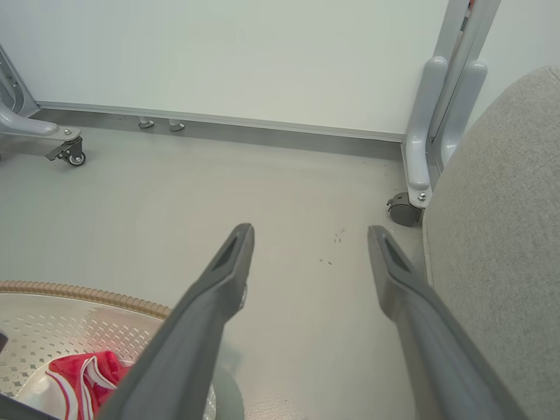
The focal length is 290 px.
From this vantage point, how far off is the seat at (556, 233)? 0.149 meters
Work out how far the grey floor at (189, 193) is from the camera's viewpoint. 0.602 meters
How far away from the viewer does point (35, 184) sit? 0.648 meters
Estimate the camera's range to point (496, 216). 0.201 meters
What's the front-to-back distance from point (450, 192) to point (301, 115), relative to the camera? 0.312 meters
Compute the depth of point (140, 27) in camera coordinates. 0.563 meters
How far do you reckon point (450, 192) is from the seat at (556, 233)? 0.157 meters
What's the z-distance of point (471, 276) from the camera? 0.217 meters
